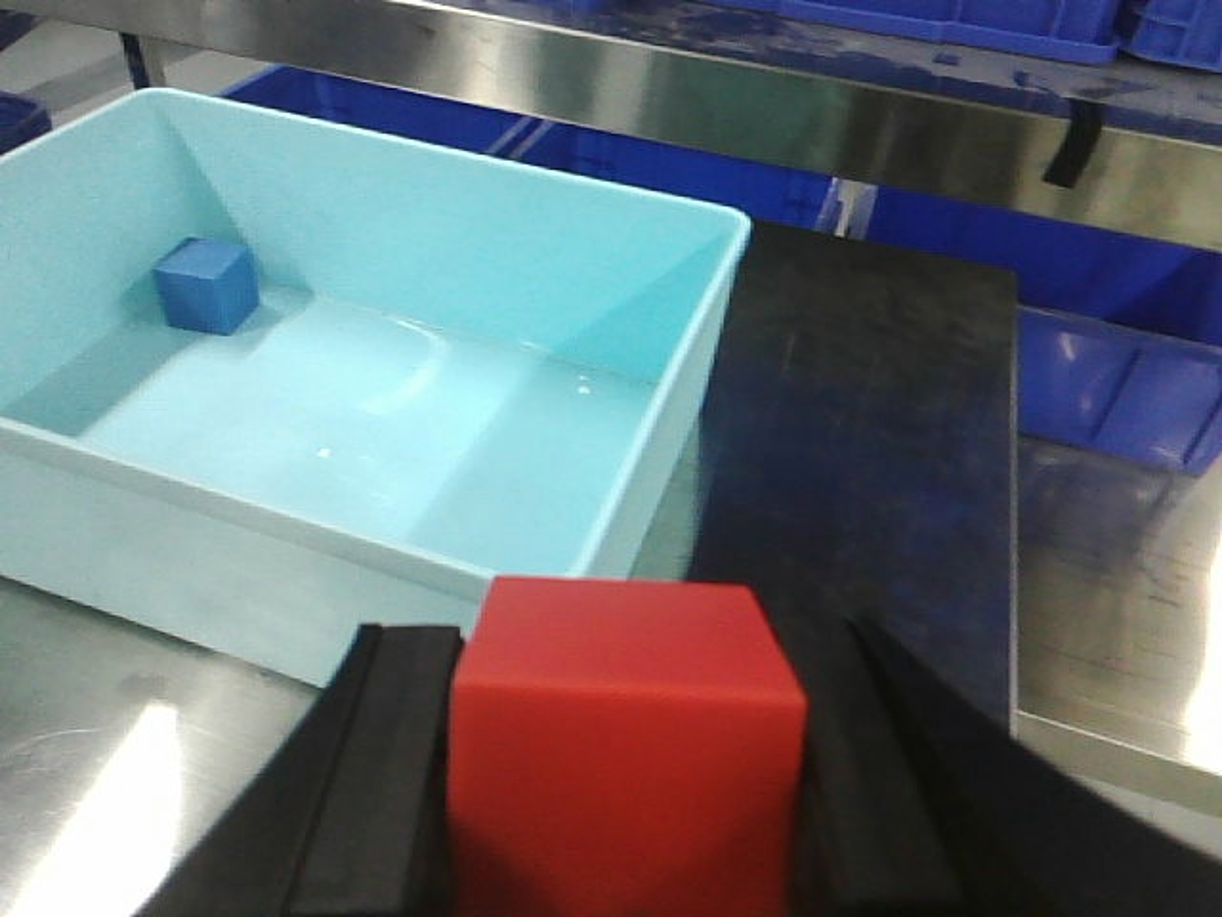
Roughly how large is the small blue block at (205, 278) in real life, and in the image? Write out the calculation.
Actual span: about 5.0 cm
Edges: (205, 237), (205, 333)
Apparent span = 333 - 237 = 96 px
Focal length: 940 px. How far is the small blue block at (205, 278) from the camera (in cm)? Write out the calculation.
Depth = focal length * actual span / apparent span = 940 * 5.0 / 96 = 49.0 cm
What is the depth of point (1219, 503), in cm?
104.1
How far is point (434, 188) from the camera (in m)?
0.46
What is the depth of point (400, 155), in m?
0.46
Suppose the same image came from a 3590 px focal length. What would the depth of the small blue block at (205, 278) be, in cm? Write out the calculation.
Depth = focal length * actual span / apparent span = 3590 * 5.0 / 96 = 187.0 cm
